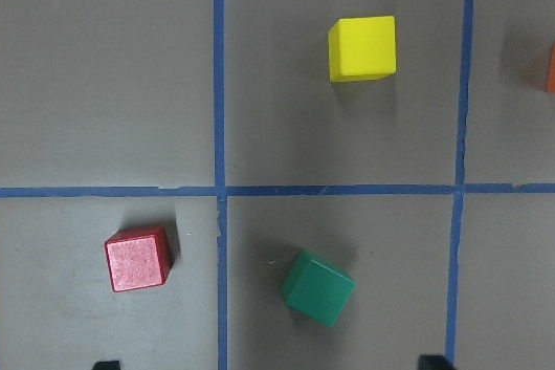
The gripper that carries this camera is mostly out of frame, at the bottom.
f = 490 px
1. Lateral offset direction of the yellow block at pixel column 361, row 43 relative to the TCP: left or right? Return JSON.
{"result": "right"}
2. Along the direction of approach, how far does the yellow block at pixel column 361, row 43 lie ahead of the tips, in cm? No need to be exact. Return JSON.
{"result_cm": 29}
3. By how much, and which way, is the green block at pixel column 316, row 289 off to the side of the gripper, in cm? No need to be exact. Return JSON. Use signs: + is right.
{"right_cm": 7}
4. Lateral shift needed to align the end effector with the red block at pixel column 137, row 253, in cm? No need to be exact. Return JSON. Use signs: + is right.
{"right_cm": -10}
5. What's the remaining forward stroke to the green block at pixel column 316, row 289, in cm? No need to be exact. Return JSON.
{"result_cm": 28}
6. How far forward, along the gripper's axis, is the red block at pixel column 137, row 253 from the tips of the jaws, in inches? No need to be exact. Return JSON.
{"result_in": 11}
